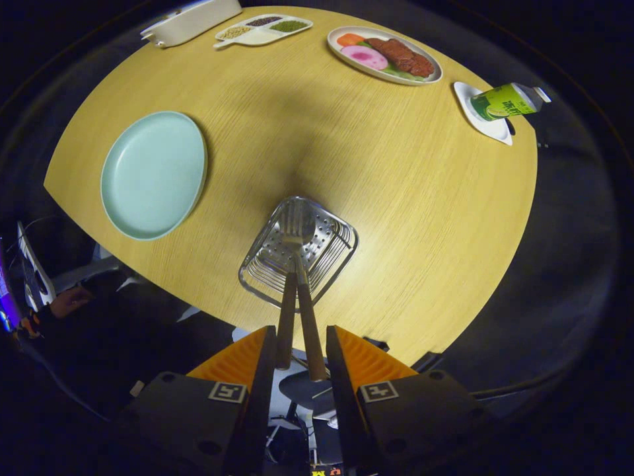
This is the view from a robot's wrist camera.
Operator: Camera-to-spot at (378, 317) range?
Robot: Approx. 30.0 cm
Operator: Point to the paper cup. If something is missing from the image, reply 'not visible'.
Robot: not visible
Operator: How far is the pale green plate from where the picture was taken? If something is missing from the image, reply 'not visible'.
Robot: Approx. 23.3 cm
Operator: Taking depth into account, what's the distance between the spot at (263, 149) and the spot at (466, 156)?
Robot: Approx. 30.4 cm
